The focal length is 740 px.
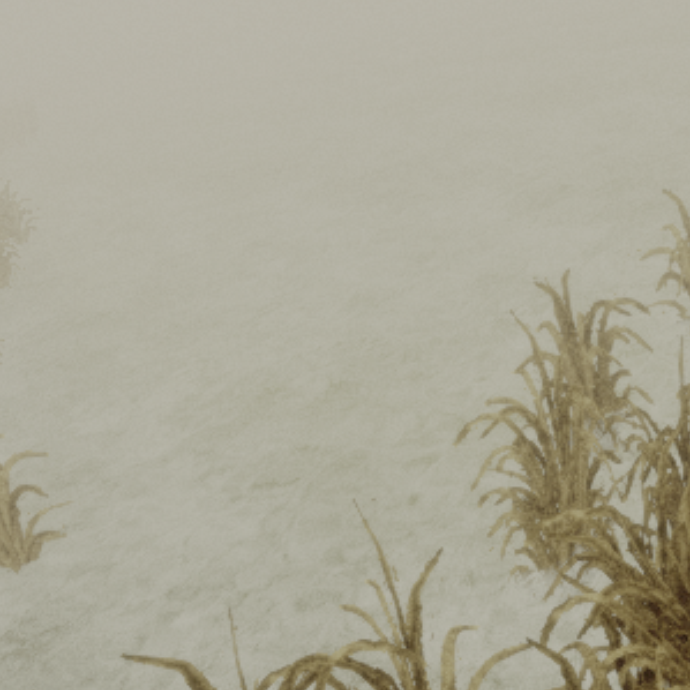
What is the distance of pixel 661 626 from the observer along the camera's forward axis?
2920 mm

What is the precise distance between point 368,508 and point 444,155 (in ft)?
35.2

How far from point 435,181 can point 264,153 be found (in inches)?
337

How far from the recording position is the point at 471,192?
12843mm

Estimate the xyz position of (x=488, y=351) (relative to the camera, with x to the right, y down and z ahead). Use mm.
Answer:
(1566, 53, 8058)

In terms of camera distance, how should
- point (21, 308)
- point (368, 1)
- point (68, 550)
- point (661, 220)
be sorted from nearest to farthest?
point (68, 550) → point (661, 220) → point (21, 308) → point (368, 1)

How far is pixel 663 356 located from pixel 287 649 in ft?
13.2

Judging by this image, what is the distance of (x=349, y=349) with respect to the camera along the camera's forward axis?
9223 mm

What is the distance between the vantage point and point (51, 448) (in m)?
8.99

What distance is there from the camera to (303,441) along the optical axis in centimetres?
772

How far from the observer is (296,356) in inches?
373

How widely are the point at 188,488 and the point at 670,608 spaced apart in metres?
5.43

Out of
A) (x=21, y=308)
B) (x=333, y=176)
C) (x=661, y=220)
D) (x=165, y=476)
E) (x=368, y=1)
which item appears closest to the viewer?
(x=165, y=476)

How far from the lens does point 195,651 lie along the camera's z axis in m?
5.77

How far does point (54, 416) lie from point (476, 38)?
87.4 ft

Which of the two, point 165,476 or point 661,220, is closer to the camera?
point 165,476

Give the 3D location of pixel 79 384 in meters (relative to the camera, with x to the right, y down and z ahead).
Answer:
(-3.18, 0.35, 10.37)

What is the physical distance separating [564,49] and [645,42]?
10.1 ft

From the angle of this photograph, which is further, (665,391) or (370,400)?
(370,400)

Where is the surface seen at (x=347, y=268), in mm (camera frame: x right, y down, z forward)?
(69, -1220, 11568)

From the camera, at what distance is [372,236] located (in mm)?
12488

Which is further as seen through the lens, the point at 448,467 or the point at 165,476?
the point at 165,476

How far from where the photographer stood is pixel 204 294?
40.6 ft
